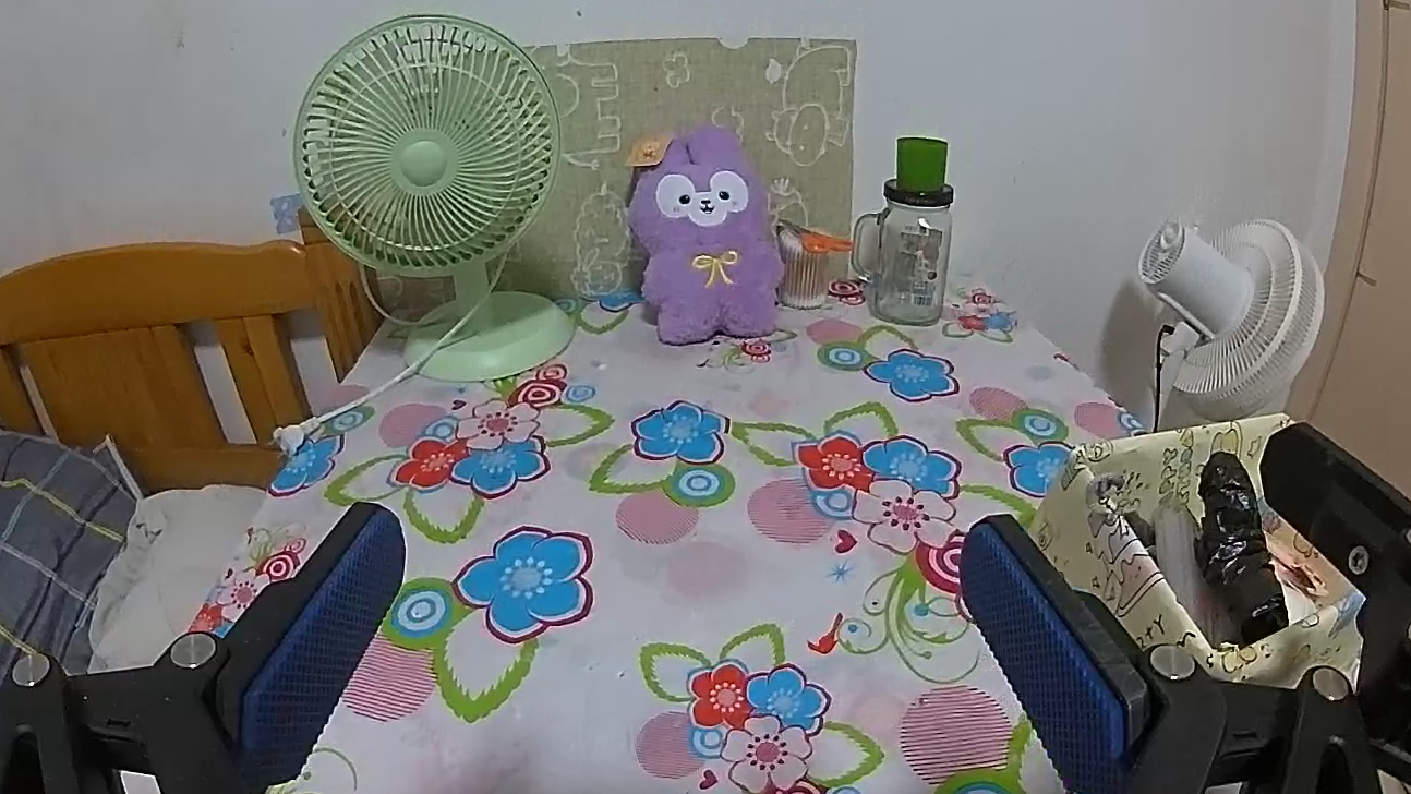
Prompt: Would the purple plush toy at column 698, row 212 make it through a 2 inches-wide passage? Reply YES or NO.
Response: NO

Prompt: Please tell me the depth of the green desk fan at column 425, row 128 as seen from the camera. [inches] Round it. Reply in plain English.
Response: The green desk fan at column 425, row 128 sits 18 inches from the camera.

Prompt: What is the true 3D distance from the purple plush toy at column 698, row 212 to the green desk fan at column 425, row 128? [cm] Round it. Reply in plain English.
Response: From the purple plush toy at column 698, row 212 to the green desk fan at column 425, row 128 it is 28 centimetres.

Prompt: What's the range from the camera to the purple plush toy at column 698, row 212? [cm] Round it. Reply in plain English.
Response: The purple plush toy at column 698, row 212 has a depth from the camera of 64 centimetres.

